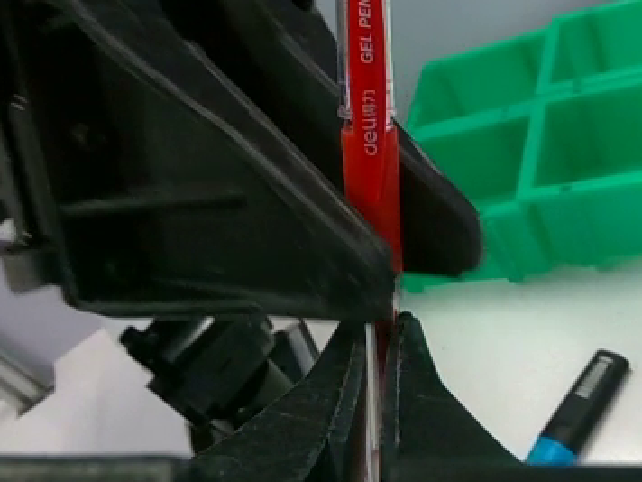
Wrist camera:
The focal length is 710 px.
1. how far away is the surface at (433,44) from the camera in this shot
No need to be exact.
30 in.
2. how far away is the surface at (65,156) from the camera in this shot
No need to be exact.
6 in.
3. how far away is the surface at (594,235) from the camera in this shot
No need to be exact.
19 in.
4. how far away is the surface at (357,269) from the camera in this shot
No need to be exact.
5 in.
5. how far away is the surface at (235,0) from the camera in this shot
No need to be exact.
7 in.
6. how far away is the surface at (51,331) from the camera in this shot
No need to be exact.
31 in.
